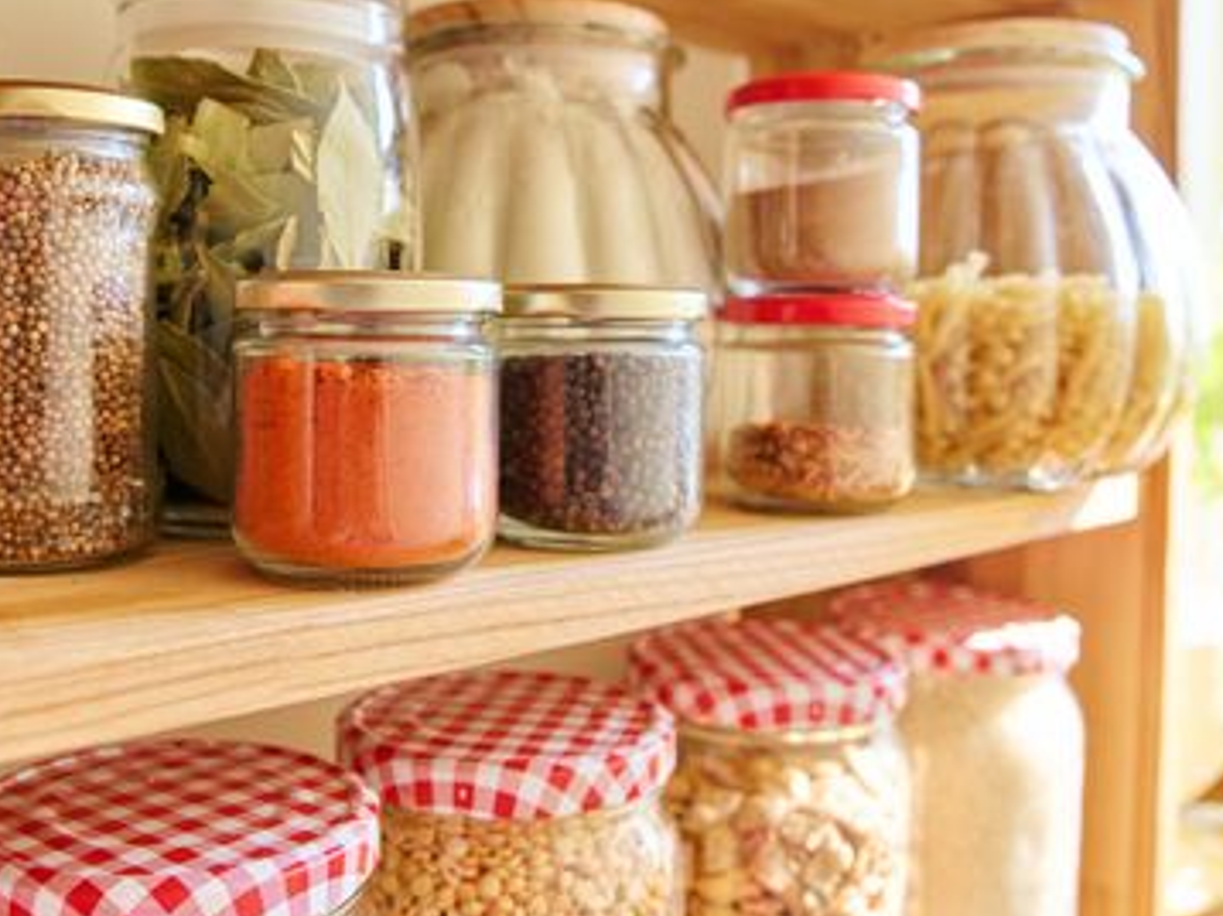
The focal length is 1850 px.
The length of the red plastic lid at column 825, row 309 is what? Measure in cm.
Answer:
6.3
